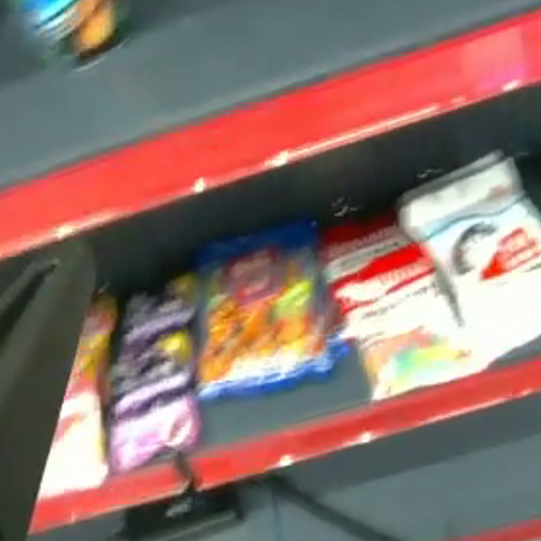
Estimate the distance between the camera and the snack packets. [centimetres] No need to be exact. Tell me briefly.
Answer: Roughly 77 centimeters from the viewpoint.
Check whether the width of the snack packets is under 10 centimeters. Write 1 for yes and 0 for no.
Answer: 0
